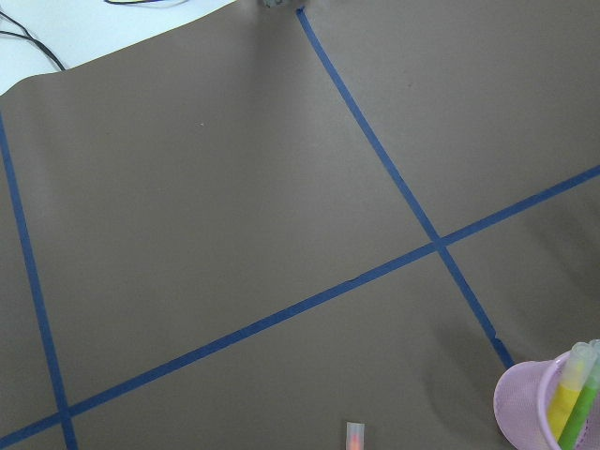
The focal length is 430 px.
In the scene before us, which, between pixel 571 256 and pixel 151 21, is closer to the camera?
pixel 571 256

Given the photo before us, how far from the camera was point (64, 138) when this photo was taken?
520 mm

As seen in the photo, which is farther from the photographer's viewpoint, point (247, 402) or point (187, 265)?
point (187, 265)

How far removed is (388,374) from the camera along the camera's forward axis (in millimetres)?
409

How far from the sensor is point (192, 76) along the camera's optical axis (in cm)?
54.1

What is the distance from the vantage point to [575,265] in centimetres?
43.5

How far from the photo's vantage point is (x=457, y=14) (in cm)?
55.2

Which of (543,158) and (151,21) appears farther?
(151,21)

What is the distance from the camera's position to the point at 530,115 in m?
0.496

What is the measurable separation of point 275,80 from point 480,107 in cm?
24.4

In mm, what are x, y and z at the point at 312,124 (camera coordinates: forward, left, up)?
(508, -15, 120)

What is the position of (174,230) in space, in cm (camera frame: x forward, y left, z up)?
(47.2, 13.6, -0.4)

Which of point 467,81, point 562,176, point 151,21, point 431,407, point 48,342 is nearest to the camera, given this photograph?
point 431,407

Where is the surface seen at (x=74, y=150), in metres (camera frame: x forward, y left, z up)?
(0.514, 0.266, 0.090)

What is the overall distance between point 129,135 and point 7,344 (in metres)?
0.259

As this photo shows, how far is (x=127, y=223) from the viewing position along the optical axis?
18.81 inches

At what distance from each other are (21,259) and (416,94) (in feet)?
1.581

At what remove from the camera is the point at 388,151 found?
0.490 m

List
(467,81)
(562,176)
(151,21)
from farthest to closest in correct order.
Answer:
(151,21)
(467,81)
(562,176)

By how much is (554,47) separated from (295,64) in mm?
315

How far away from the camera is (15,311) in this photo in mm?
450

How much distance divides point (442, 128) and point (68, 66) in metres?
0.581

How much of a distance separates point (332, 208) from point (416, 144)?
0.403ft
